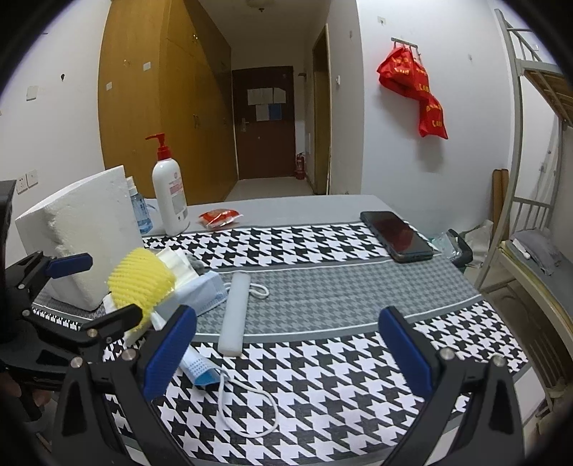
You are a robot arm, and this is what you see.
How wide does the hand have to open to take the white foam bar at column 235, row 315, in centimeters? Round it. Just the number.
2
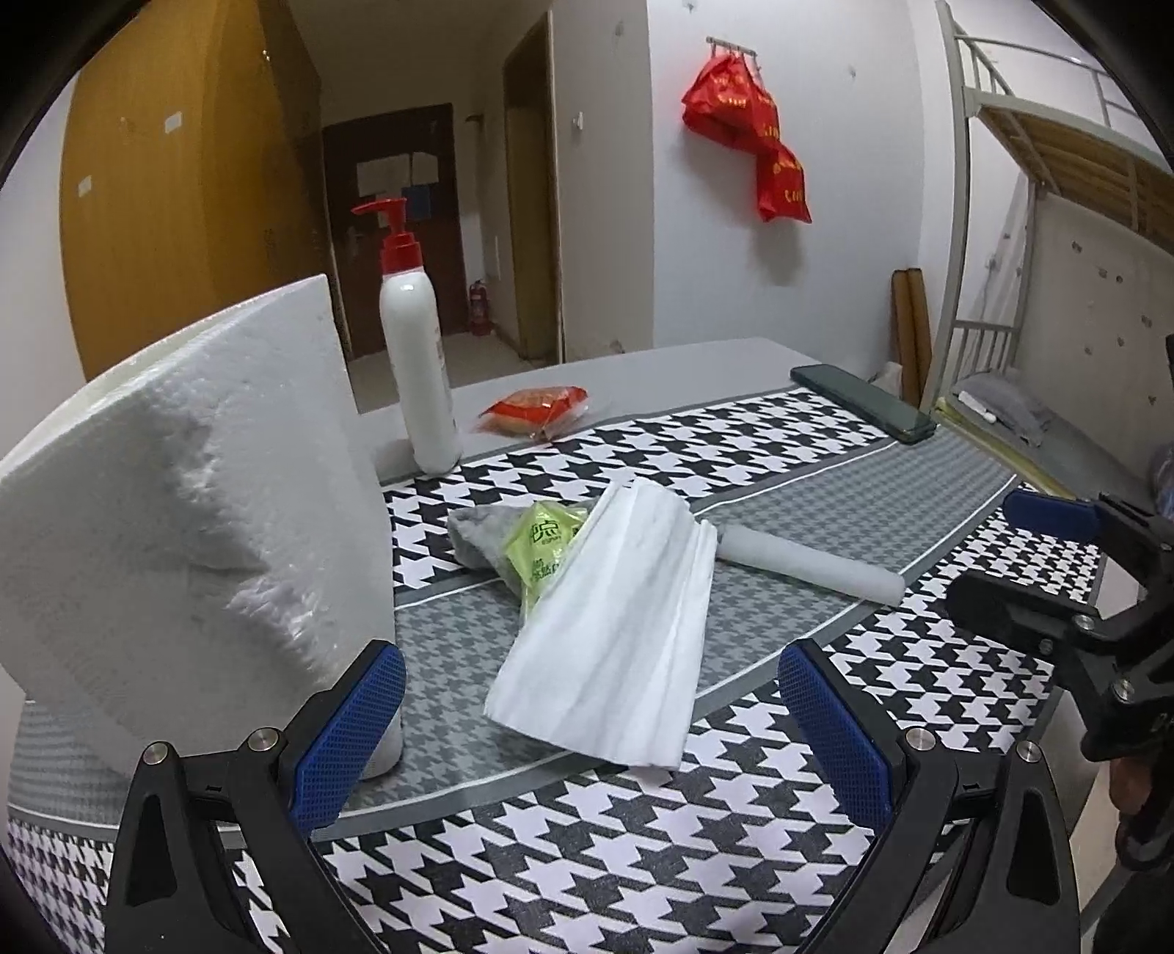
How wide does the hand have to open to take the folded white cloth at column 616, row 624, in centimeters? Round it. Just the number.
7
